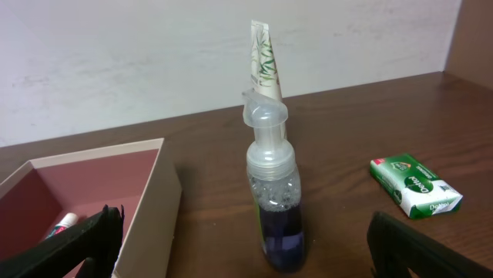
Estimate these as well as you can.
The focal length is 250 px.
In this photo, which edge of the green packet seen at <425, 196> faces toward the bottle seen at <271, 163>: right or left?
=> Left
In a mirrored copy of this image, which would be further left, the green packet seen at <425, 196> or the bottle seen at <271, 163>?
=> The green packet
